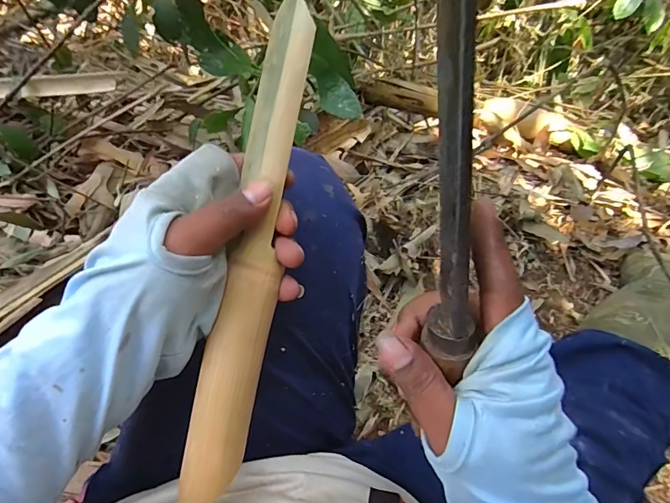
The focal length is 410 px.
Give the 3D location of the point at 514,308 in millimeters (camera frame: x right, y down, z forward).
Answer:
(85, 27, 202)

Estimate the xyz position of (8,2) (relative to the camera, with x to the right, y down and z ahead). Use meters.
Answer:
(-0.607, -0.463, 0.748)

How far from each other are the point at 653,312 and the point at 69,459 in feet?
2.642

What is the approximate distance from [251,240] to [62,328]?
0.362 feet

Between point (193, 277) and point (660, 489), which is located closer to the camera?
point (193, 277)

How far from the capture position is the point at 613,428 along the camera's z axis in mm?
470

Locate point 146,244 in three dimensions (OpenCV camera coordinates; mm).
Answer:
(-95, -3, 204)

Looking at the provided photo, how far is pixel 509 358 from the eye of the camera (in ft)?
0.655

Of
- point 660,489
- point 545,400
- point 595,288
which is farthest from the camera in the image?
point 595,288

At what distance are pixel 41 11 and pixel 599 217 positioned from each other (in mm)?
1218

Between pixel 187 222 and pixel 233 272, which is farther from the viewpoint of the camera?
pixel 233 272

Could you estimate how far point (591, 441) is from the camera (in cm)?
45.6

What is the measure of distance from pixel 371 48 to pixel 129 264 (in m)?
1.167

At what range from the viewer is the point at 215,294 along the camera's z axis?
0.769 feet

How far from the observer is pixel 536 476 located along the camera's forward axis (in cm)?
19.8

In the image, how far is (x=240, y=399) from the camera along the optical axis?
0.239m

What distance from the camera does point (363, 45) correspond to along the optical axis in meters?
1.170

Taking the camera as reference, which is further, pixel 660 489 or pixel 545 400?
pixel 660 489

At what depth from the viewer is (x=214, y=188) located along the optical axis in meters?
0.242

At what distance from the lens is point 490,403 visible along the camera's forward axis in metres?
0.199

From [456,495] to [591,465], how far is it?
0.334 meters

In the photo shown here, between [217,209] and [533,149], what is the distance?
114.5cm

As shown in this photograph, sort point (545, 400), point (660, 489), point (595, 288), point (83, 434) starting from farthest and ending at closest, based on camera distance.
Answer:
point (595, 288) > point (660, 489) > point (83, 434) > point (545, 400)
